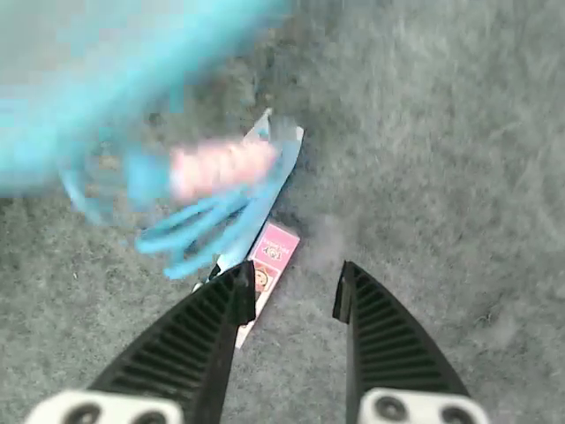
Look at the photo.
How far does the camera sit from point x=551, y=380 in centimeters? Reply in plain English. Answer: Measured from the camera, point x=551, y=380 is 21.2 cm away.
How far does the camera sit from point x=474, y=233 in centimeters? Reply in plain English. Answer: Measured from the camera, point x=474, y=233 is 20.1 cm away.
How far does the camera sit from point x=145, y=352 in centimeters? Reply in plain English. Answer: Measured from the camera, point x=145, y=352 is 8.8 cm away.
How far does the camera sit from point x=437, y=293 in centimeters? Reply in plain English. Answer: Measured from the camera, point x=437, y=293 is 20.2 cm away.
How far does the camera sit from point x=105, y=379 in centimeters? Reply in plain English. Answer: Measured from the camera, point x=105, y=379 is 8.0 cm away.
How far does the camera sit from point x=418, y=384 in centimeters? Reply in plain English. Answer: Measured from the camera, point x=418, y=384 is 8.3 cm away.
